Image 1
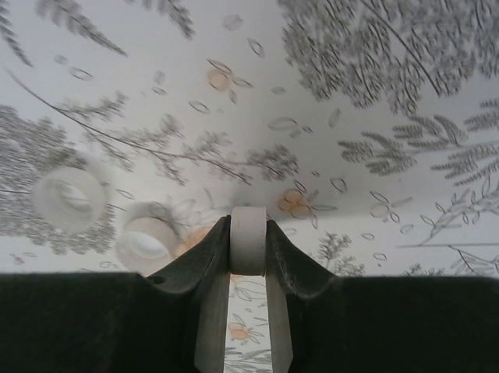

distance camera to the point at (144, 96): 13cm
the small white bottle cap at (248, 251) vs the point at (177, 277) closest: The point at (177, 277)
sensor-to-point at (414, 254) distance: 16cm
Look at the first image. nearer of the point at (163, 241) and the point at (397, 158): The point at (397, 158)
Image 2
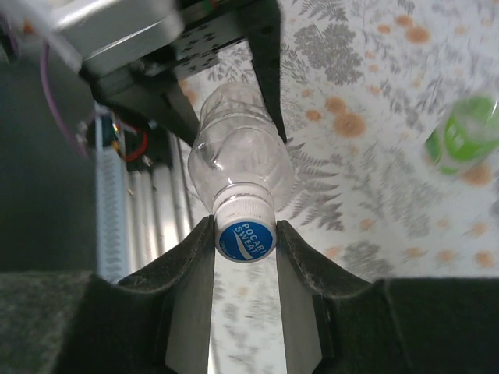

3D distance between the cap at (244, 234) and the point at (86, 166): 43cm
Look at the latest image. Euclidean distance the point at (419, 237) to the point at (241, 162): 31cm
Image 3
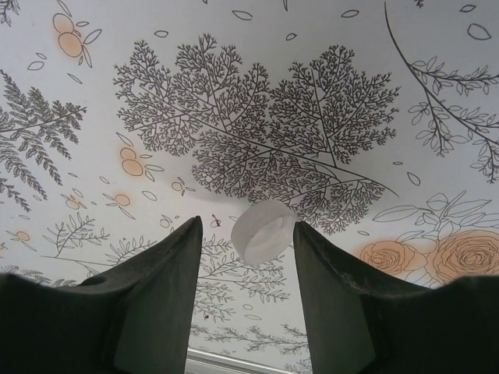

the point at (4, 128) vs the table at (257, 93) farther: The point at (4, 128)
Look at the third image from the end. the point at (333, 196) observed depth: 14cm
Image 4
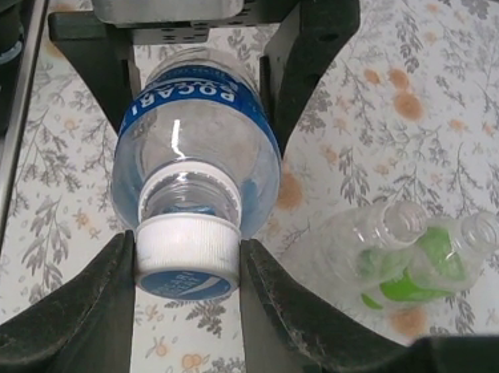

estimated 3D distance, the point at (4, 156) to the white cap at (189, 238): 38cm
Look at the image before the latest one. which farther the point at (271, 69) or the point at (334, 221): The point at (334, 221)
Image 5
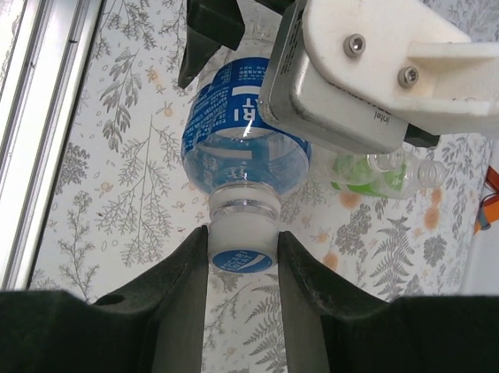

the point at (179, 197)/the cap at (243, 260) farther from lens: The point at (179, 197)
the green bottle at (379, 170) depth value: 35cm
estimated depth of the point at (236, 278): 44cm
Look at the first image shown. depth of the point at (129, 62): 12cm
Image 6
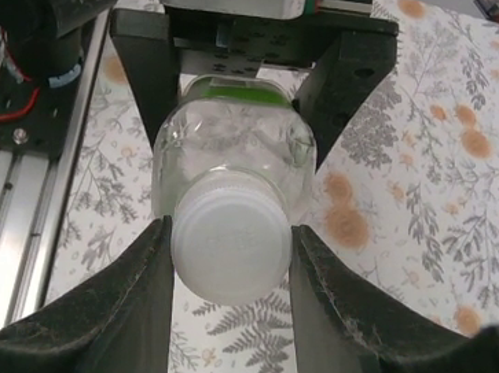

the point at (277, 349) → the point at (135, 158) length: 21cm
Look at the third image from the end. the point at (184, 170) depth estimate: 15cm
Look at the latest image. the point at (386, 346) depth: 7cm
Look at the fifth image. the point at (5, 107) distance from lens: 33cm
